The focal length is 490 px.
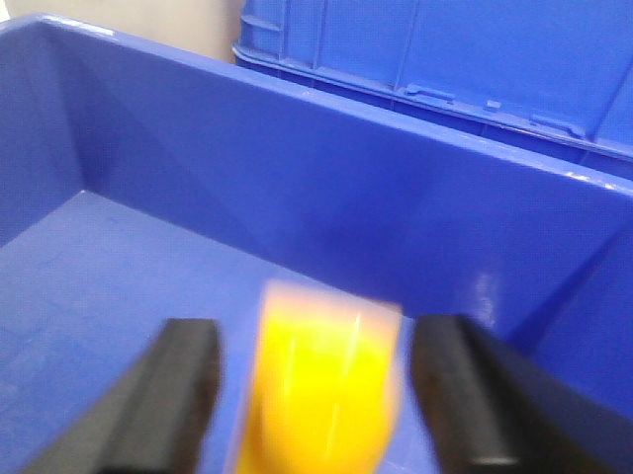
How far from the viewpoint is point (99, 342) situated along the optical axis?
36.9 centimetres

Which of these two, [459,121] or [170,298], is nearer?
[459,121]

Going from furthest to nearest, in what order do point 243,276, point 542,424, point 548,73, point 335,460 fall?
point 243,276 > point 548,73 > point 335,460 > point 542,424

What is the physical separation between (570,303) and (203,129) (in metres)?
0.29

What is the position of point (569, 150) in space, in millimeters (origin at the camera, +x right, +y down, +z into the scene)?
(179, -50, 348)

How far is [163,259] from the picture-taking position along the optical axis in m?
0.44

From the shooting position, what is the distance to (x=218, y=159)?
39.9 centimetres

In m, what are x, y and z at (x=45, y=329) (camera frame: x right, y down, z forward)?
(-0.204, 0.082, 0.374)

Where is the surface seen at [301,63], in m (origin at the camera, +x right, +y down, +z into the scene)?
(-0.012, -0.126, 0.389)

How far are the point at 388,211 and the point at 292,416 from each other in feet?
0.83

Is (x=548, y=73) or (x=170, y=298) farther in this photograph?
(x=170, y=298)

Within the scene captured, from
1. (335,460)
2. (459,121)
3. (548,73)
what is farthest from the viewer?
(459,121)

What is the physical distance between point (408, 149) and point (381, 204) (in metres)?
0.05

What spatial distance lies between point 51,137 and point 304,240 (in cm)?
24.4

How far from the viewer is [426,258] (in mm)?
369

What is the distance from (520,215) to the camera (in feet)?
1.05

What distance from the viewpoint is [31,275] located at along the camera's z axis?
16.17 inches

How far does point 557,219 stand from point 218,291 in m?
0.27

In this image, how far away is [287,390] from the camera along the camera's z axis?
0.399ft

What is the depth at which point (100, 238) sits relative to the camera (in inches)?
17.65

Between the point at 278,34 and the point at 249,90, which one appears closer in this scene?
the point at 249,90

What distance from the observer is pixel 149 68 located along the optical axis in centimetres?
37.6

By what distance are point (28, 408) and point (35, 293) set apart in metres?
0.10
